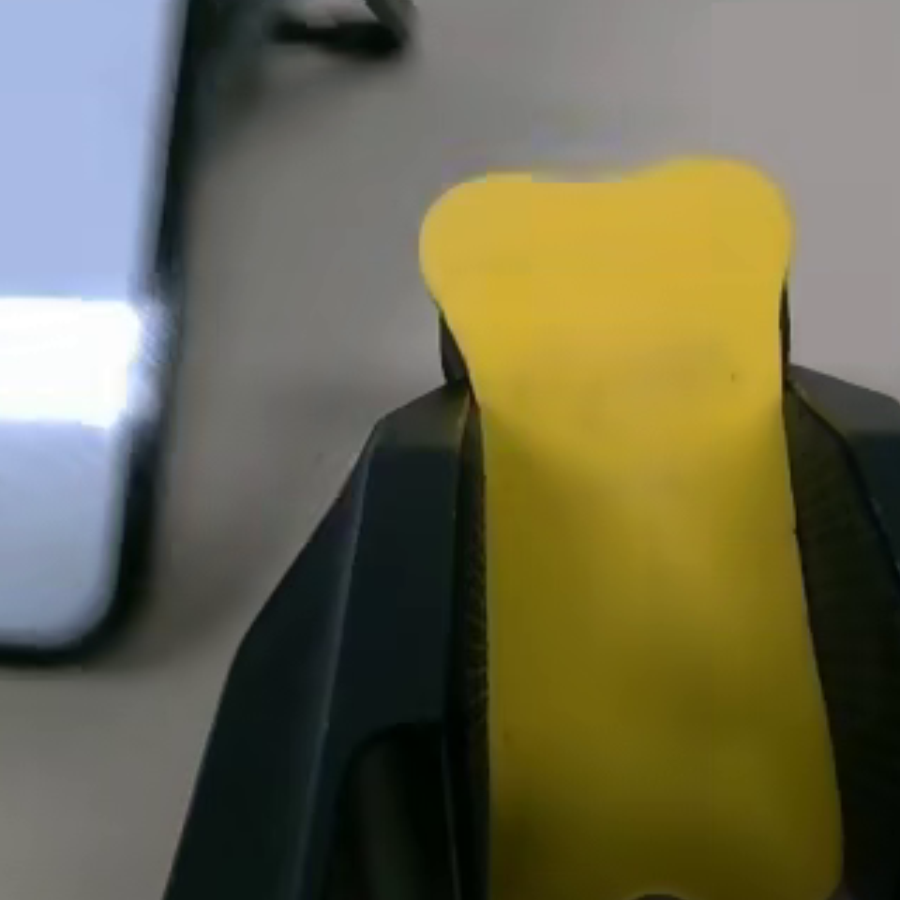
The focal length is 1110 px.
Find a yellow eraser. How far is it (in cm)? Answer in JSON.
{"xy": [625, 459], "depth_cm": 9.0}
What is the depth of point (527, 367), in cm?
9.5
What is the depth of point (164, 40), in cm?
17.7
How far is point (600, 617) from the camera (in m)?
0.085
